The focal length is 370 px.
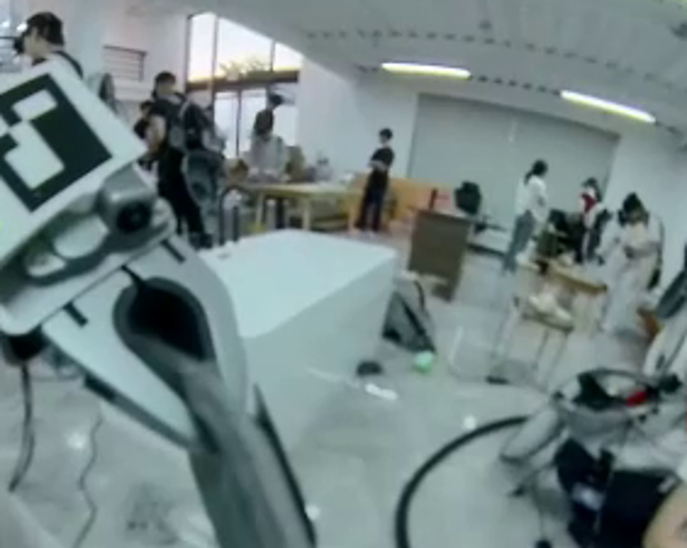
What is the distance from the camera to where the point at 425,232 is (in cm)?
333.7

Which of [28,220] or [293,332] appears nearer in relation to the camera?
[28,220]

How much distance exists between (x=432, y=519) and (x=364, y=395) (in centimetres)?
74.9

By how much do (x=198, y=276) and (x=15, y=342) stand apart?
3.93 inches

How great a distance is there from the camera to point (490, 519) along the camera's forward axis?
1021mm

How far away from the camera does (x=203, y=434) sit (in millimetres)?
153

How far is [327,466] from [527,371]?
160.2cm

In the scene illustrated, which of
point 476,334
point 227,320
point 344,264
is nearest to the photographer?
point 227,320

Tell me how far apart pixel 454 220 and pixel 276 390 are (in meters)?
2.618

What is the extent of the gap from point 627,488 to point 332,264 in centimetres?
139.0

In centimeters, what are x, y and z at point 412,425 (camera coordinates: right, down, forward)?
(32.0, 64.7, 151.1)

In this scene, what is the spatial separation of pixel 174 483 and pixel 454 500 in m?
0.987

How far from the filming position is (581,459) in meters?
0.979

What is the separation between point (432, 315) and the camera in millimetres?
2954

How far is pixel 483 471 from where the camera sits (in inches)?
49.54

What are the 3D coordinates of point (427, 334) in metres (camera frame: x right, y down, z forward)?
(0.524, 0.360, 2.256)

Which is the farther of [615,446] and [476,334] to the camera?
[476,334]

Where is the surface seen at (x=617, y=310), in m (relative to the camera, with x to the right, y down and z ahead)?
(2.988, 0.209, 3.626)

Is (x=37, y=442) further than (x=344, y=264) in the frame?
No

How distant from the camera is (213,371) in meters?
0.173

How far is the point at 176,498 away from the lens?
92.4cm

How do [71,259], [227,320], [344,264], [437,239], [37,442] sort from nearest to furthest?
[71,259], [227,320], [37,442], [344,264], [437,239]

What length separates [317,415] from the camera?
147.0 centimetres
